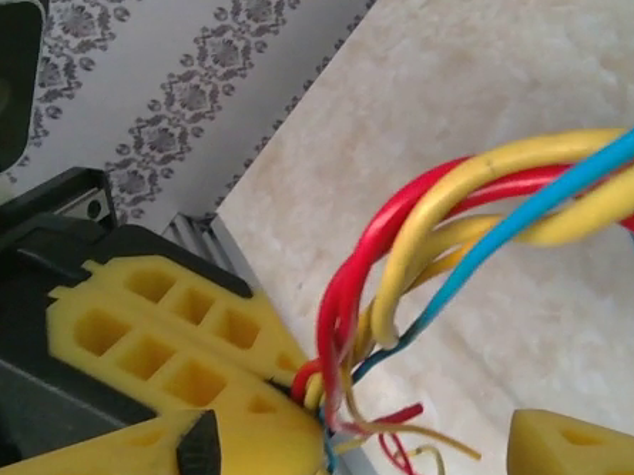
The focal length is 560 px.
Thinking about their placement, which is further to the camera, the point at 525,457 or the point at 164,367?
the point at 164,367

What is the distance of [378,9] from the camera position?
56.7 centimetres

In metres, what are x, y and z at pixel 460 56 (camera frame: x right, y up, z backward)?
(0.121, 0.152, -0.459)

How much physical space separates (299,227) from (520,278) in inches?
8.92

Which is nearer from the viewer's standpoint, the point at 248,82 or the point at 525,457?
the point at 525,457

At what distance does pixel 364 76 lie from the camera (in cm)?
54.0

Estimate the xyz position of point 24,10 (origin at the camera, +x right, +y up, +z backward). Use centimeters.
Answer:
(-5.6, 4.4, -11.1)

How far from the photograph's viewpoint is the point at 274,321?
0.139 meters

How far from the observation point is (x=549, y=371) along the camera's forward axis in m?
0.313

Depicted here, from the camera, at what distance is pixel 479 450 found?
1.064 feet

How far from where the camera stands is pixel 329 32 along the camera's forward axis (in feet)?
2.117

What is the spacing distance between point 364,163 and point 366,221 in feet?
0.198

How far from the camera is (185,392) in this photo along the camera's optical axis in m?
0.120

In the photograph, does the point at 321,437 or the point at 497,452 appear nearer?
the point at 321,437

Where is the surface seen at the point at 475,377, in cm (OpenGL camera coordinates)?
(9.8, -8.7, -34.3)

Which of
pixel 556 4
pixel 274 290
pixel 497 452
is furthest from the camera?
pixel 274 290

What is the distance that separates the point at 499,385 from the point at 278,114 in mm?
443

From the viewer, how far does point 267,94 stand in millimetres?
653

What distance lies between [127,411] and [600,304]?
27.8cm

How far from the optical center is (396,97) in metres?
0.494

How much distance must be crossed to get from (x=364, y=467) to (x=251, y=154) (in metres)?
0.417

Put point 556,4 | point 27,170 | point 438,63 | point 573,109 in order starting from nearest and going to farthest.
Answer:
point 573,109, point 556,4, point 438,63, point 27,170

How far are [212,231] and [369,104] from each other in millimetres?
246
